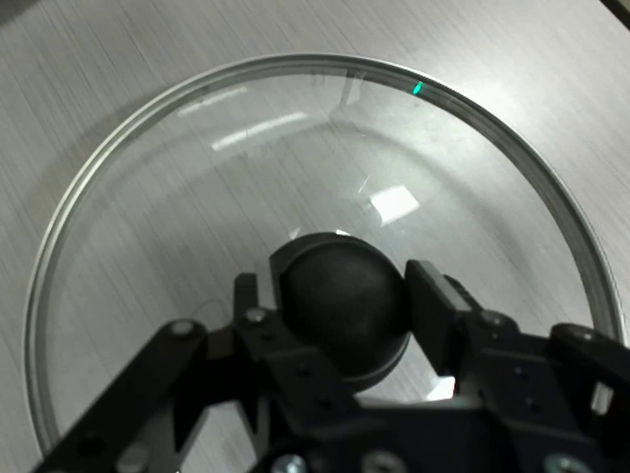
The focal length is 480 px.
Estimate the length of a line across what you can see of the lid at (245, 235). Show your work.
Real size ≈ 22.8 cm
Edges: (33, 277), (554, 176)
Apparent size = sqrt((554 - 33)^2 + (277 - 176)^2) = 531 px
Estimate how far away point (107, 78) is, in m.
0.27
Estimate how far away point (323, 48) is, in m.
0.27
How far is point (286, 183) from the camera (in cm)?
25.1
